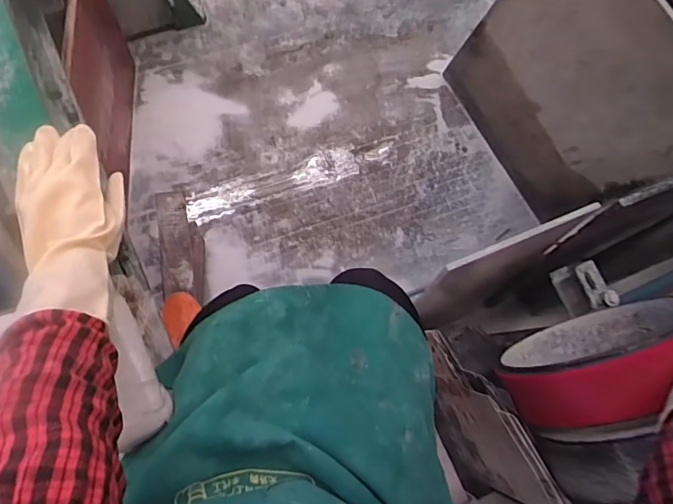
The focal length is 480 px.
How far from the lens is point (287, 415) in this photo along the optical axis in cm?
53.1

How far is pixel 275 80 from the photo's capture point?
135.7cm

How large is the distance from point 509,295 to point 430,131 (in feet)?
1.703

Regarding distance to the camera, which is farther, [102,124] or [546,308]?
[546,308]

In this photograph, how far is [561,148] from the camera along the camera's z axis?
122.0 centimetres

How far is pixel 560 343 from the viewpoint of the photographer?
0.834m

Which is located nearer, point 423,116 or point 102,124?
point 102,124

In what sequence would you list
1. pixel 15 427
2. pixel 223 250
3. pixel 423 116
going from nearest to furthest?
1. pixel 15 427
2. pixel 223 250
3. pixel 423 116

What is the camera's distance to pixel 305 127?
134.8 centimetres

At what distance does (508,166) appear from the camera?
4.745 feet

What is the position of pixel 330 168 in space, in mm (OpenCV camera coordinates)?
(-20, -236, 1345)

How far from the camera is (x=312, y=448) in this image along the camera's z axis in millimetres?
479

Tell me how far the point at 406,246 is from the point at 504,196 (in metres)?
0.340

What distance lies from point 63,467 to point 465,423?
28.60 inches

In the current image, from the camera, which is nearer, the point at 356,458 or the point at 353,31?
the point at 356,458

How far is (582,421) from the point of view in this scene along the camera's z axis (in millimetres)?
624

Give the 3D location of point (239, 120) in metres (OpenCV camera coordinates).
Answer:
(-0.271, -0.367, 1.316)

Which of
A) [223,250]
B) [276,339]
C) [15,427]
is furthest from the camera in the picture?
[223,250]

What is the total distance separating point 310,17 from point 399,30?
0.276 m

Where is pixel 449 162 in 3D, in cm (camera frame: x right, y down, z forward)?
(32.8, -26.2, 140.9)

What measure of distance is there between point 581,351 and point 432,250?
22.18 inches

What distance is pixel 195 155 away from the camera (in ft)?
4.172

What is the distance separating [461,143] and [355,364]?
1055mm
